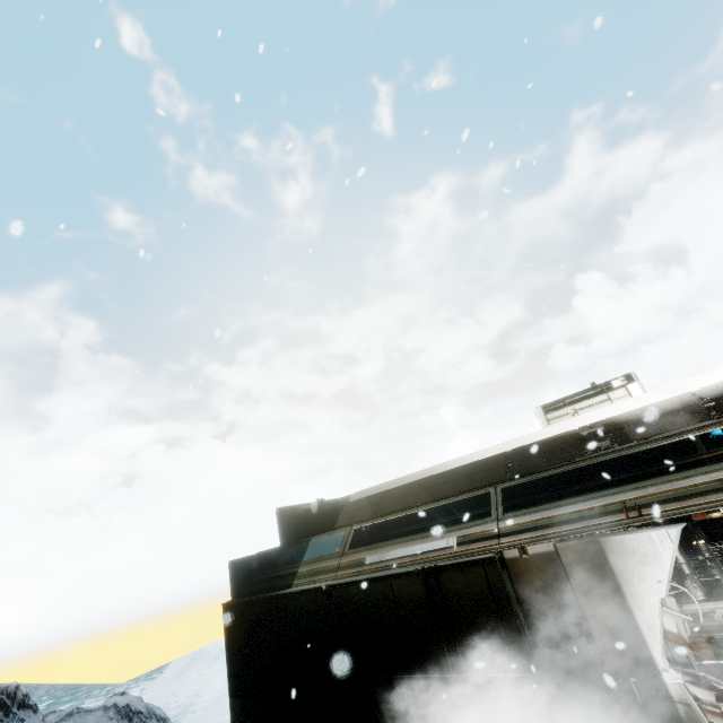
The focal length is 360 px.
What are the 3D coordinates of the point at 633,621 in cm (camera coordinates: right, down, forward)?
(315, 302, 420)

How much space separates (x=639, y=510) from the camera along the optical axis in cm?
482

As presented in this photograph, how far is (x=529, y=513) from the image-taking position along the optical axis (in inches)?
232

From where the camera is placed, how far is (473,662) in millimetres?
5402

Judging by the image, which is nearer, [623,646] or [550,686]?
[623,646]

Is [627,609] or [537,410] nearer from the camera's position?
[627,609]

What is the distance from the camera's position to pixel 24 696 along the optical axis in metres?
9.02

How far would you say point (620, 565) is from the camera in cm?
432

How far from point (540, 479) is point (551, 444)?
14.1ft

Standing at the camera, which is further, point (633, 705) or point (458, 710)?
point (458, 710)

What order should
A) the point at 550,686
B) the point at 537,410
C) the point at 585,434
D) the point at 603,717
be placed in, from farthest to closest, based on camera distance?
the point at 537,410, the point at 585,434, the point at 550,686, the point at 603,717

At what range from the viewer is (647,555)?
4.10m

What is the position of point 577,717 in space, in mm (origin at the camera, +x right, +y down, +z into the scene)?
(2847, 4691, 4758)

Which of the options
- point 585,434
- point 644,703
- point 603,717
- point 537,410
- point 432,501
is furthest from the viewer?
point 537,410

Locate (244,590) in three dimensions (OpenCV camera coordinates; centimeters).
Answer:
(-297, 581, 918)

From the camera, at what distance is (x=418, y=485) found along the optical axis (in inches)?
369

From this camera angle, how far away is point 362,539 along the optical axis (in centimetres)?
1369

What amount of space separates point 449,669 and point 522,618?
144 cm

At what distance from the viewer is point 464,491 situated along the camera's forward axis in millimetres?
7988

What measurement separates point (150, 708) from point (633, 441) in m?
15.6

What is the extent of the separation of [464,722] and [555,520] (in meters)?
3.23

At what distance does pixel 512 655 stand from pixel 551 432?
14.8 ft

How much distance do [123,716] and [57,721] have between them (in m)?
1.73
